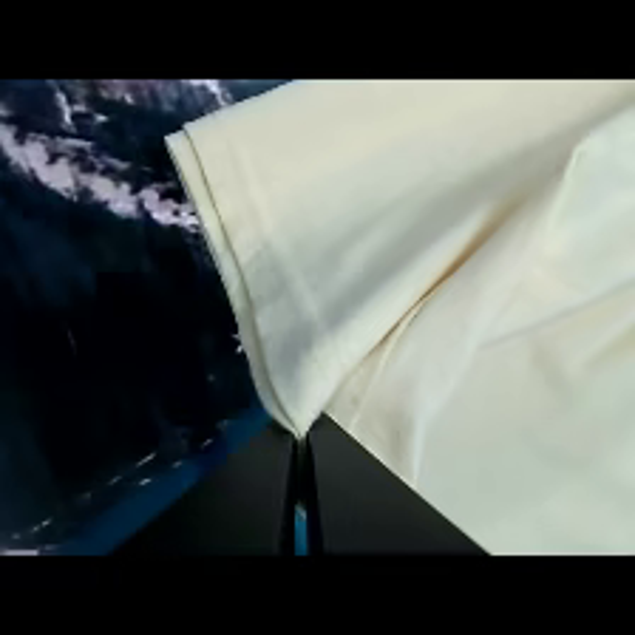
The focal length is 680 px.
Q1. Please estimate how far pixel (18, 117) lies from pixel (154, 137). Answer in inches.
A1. 1.9

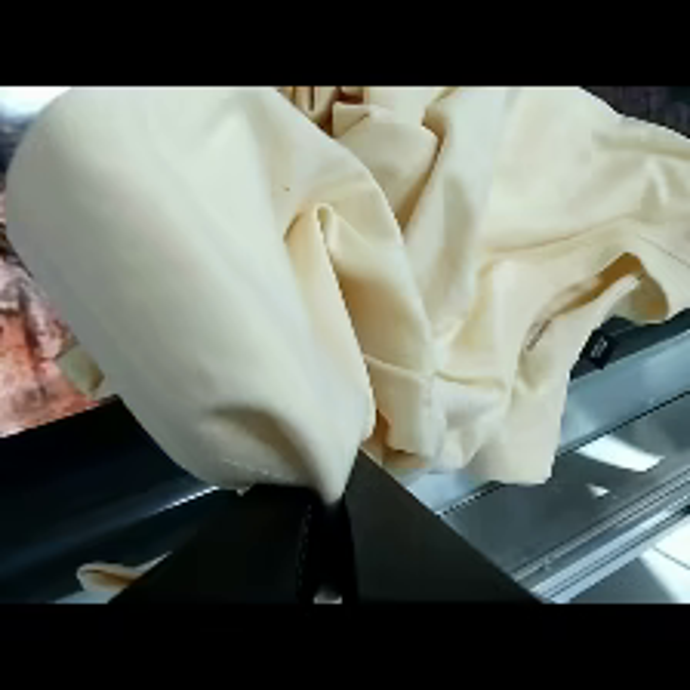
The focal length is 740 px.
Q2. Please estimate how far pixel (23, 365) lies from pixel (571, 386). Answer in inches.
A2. 11.4

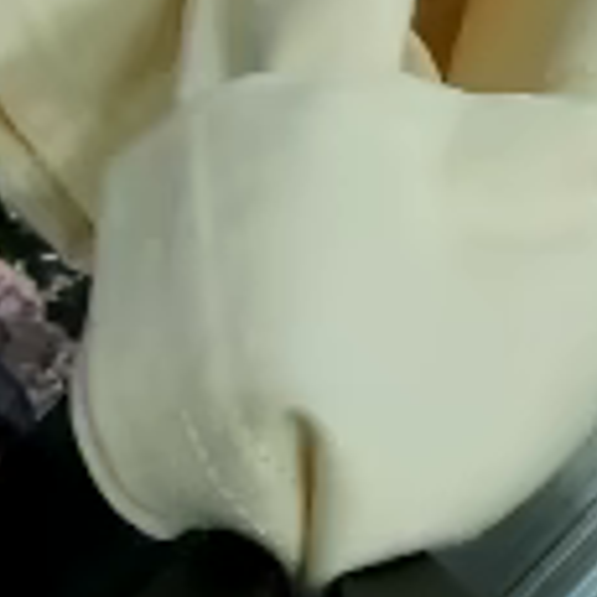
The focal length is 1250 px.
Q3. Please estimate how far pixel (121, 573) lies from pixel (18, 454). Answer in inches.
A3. 2.0

